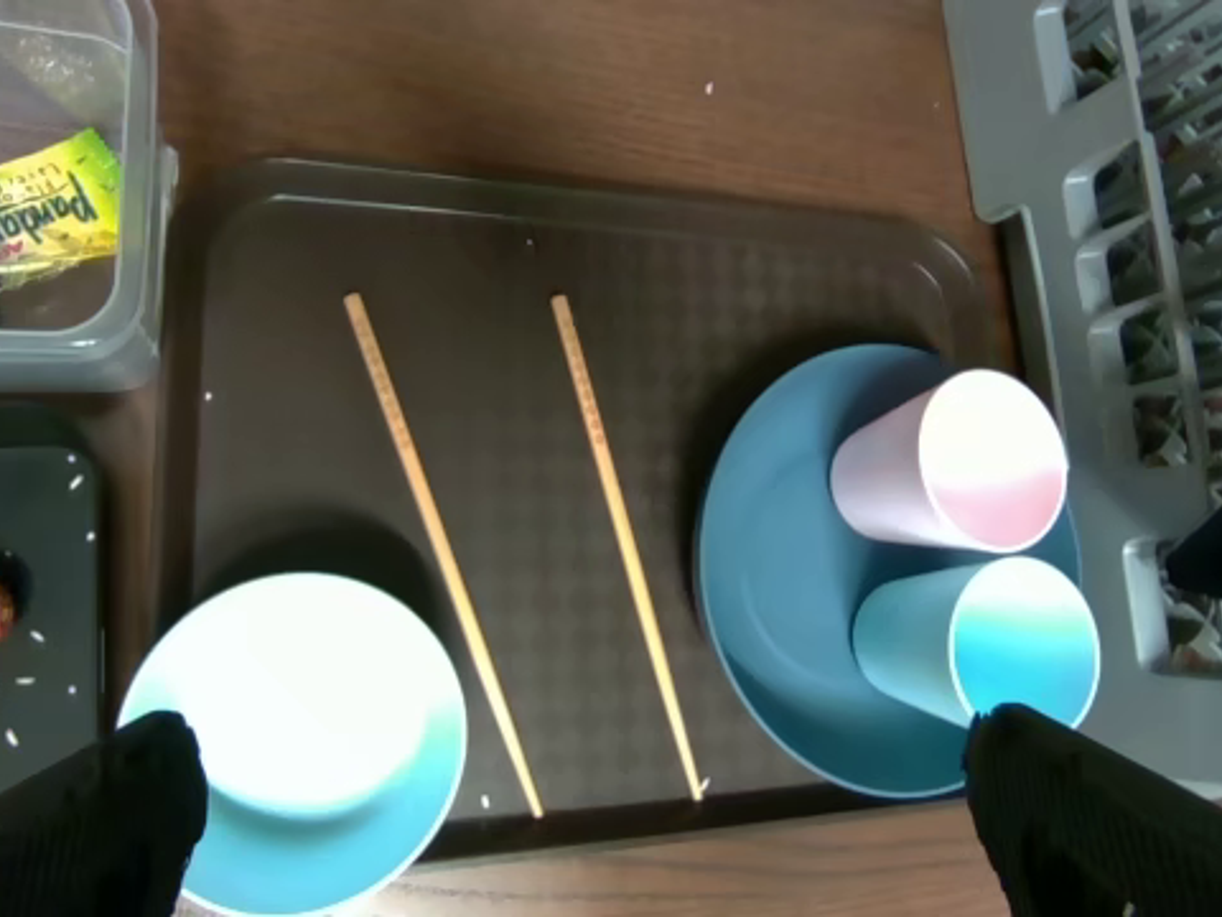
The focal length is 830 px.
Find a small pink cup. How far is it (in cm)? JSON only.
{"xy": [948, 469], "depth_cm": 36.2}
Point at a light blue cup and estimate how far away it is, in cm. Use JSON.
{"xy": [976, 635], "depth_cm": 37.2}
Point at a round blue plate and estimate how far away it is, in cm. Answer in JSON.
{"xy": [790, 569], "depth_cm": 40.1}
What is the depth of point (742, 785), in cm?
38.1
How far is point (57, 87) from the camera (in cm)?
32.4
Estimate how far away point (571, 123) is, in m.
0.410
